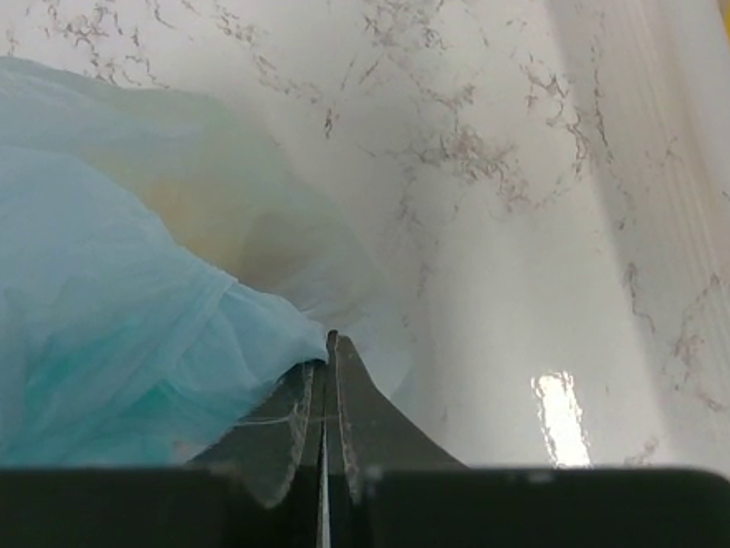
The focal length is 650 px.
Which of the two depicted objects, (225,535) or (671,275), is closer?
(225,535)

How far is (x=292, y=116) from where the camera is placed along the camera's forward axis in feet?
0.99

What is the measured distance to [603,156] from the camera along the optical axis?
10.84 inches

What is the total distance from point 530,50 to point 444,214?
81 mm

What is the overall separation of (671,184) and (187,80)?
0.23 metres

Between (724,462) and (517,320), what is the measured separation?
96 millimetres

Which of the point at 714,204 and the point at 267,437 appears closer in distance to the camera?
the point at 267,437

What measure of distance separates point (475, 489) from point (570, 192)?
260 mm

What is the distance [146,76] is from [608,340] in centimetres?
24.8

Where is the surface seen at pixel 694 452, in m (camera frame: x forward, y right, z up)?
(0.262, 0.130, -0.071)

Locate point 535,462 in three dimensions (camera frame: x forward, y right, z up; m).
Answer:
(0.273, 0.070, -0.078)

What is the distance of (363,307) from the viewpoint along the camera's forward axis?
11.25 inches

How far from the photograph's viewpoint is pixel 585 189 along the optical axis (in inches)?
10.86

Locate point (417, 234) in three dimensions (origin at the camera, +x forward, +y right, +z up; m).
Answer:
(0.287, 0.023, 0.018)

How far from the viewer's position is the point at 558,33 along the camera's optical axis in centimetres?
28.1

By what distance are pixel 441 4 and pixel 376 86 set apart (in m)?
0.05

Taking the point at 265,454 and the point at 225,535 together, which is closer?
the point at 225,535

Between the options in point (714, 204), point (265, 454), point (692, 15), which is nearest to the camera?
point (265, 454)

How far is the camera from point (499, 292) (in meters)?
0.28

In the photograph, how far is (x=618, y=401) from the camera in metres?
0.27

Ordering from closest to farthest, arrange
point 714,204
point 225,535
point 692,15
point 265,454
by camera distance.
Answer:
point 225,535, point 265,454, point 692,15, point 714,204

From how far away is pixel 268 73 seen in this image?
0.30 metres

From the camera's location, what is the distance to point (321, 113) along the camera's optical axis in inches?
11.76
